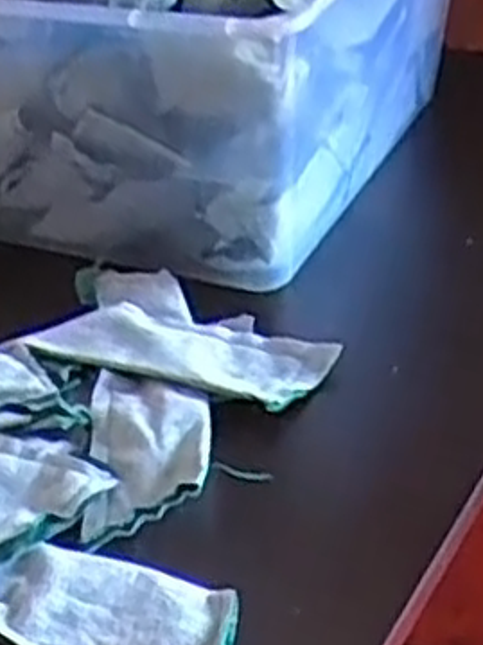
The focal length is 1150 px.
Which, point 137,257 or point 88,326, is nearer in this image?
point 88,326

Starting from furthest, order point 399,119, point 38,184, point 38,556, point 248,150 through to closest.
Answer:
point 399,119 → point 38,184 → point 248,150 → point 38,556

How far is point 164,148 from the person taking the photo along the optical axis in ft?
1.773

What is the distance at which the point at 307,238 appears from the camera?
580 millimetres

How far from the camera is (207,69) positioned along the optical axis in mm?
498

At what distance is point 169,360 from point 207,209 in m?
0.089

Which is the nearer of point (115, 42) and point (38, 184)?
point (115, 42)

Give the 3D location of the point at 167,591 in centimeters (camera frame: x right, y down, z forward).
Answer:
(-2.6, 9.6, 40.6)

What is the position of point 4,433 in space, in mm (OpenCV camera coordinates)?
(-98, 46, 471)

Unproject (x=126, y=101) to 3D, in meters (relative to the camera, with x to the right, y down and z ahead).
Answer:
(-0.053, -0.100, 0.534)

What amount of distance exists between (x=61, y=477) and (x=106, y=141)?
177mm

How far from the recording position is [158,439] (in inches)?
18.36

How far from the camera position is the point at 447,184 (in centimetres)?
71.8

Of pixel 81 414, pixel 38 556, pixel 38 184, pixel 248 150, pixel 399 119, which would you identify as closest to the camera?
pixel 38 556

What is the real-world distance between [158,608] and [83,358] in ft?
0.463

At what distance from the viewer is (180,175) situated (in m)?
0.544

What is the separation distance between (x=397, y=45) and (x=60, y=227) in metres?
0.200

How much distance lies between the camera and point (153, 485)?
451 millimetres

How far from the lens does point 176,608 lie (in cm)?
39.8

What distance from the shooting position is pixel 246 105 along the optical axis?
0.507m

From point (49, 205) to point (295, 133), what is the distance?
146 mm

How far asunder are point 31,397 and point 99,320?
6.6 centimetres

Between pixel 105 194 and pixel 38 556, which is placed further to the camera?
pixel 105 194
